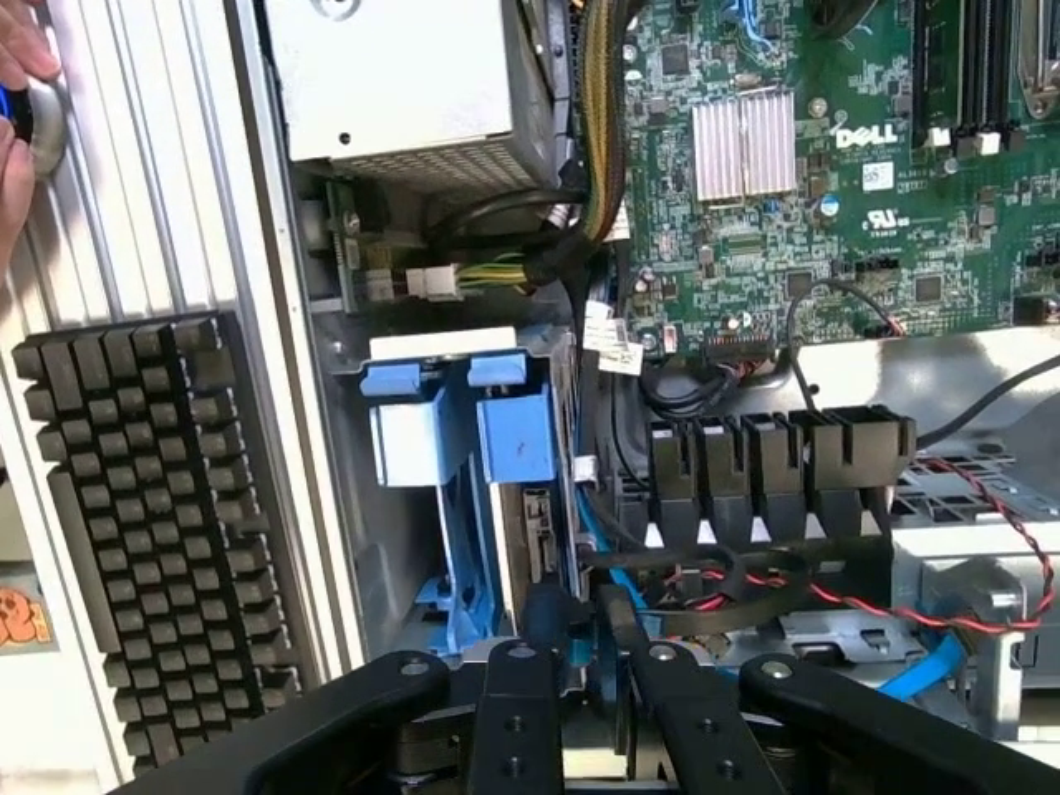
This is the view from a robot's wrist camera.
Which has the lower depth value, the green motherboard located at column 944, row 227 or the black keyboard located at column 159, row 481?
the green motherboard
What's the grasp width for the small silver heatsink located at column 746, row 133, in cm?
4.3 centimeters
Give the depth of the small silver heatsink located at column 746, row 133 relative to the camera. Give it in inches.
11.5 inches
